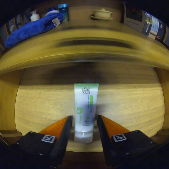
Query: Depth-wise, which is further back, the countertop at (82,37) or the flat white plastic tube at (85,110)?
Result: the flat white plastic tube
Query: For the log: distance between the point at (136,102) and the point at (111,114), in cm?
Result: 7.8 cm
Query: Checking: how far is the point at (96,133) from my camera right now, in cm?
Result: 13.9 cm
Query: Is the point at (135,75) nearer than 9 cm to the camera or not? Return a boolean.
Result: false
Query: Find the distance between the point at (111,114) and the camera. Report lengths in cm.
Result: 15.6 cm
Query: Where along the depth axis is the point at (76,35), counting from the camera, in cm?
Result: 10.8 cm
